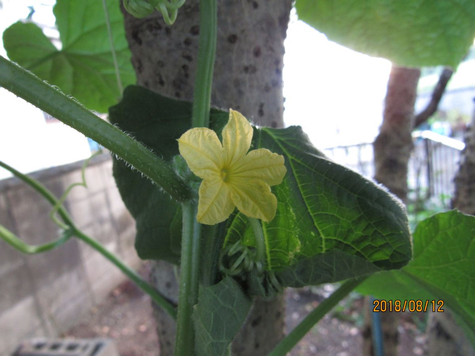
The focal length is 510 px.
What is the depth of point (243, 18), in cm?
21.2
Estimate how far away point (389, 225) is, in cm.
17.2
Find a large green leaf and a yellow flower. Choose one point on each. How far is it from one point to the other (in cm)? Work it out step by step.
Large green leaf: pixel (304, 197), depth ≈ 18.6 cm
Yellow flower: pixel (232, 171), depth ≈ 15.7 cm
Difference in the image plane ≈ 2.8 cm
Depth difference = 18.6 − 15.7 = 2.9 cm
Total distance = √(difference in the image plane² + depth difference²) = √(2.8² + 2.9²) = 4.0 cm
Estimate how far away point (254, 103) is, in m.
0.223
